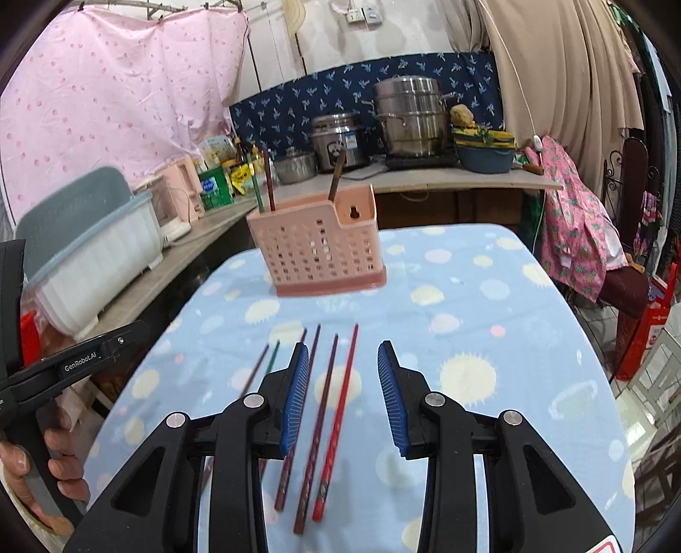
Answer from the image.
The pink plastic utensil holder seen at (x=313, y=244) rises 14 centimeters from the work surface.
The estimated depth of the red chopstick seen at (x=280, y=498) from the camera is 17 centimeters.
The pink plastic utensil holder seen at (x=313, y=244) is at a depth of 37 centimeters.
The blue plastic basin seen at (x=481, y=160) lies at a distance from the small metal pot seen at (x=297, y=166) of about 72 centimeters.
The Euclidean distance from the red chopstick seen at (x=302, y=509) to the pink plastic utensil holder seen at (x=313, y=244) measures 33 centimeters.
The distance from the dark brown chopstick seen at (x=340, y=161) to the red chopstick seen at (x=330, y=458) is 32 centimeters.
